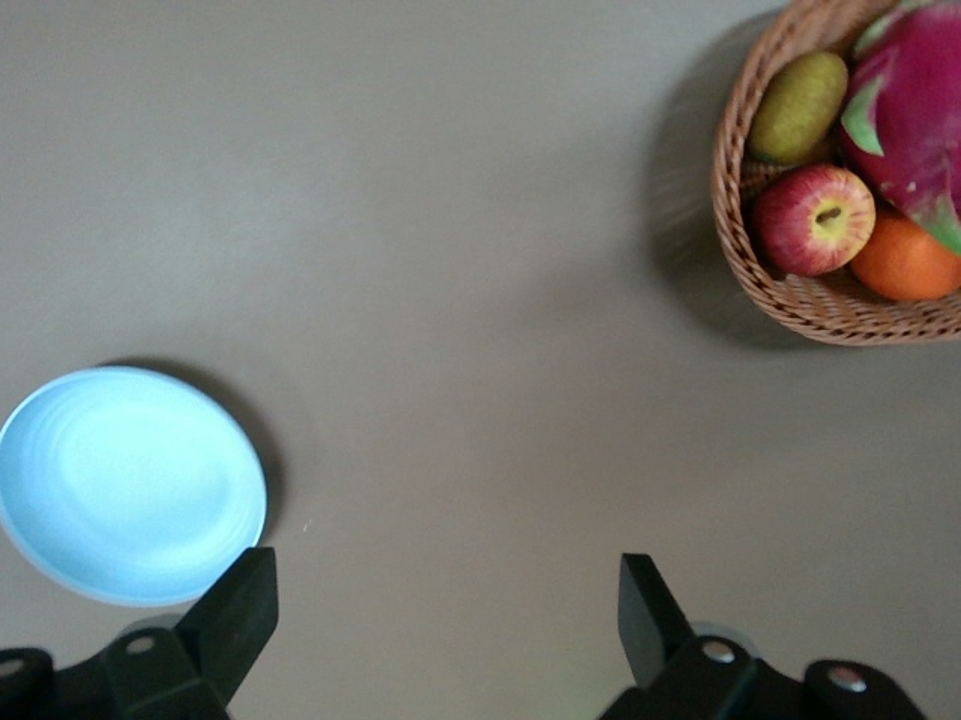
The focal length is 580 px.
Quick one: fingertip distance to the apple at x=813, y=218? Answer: About 13.2 in straight-line.
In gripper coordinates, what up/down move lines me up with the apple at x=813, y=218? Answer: The gripper's vertical error to the apple at x=813, y=218, expressed in its own frame, is 5.4 in up.
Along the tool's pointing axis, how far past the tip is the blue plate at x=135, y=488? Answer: Around 11.4 in forward.
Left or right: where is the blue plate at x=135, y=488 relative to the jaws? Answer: Hmm, left.
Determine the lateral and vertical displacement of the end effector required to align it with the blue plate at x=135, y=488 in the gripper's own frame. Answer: The gripper should go 10.5 in left and 2.4 in down.
